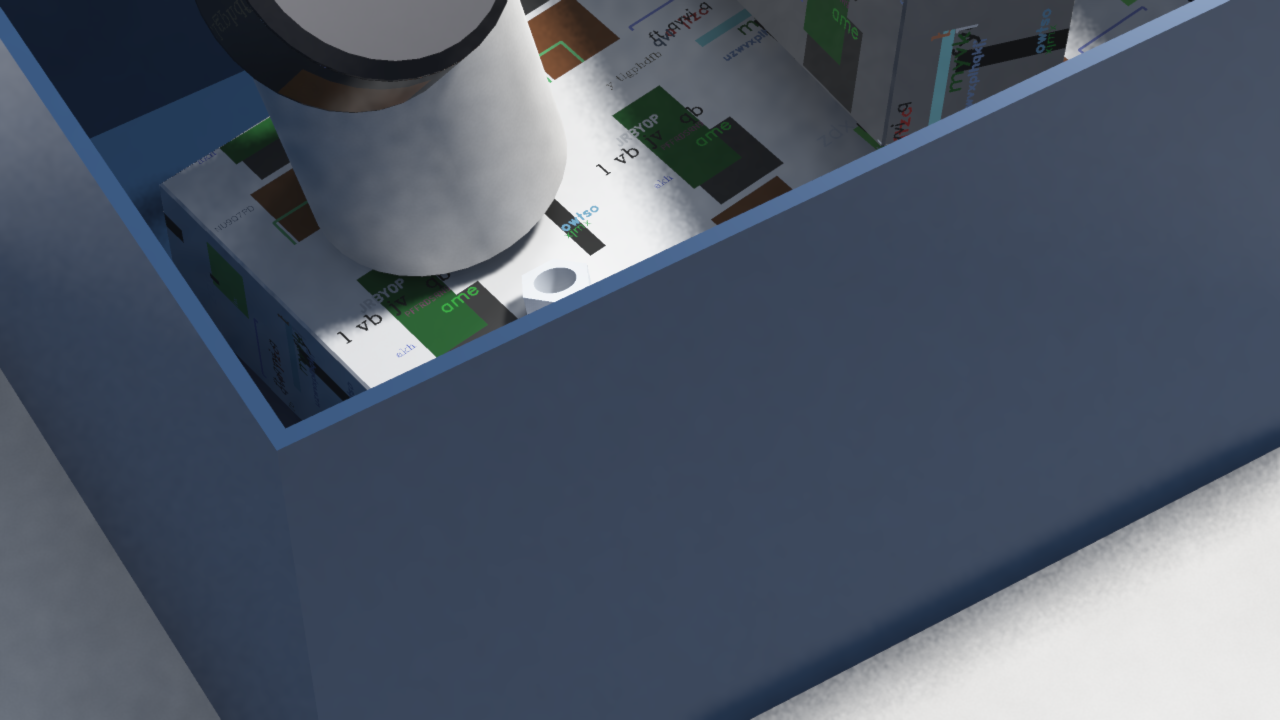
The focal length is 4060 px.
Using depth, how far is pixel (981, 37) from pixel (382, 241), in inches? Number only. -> 7
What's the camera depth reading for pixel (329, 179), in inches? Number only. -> 45
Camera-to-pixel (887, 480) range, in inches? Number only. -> 44
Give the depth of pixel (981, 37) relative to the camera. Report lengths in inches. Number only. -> 45
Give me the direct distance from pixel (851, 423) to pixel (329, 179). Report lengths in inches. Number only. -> 7
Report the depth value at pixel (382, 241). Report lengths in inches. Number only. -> 46
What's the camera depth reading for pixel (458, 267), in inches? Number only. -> 47
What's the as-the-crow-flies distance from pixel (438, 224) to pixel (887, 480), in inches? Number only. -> 6
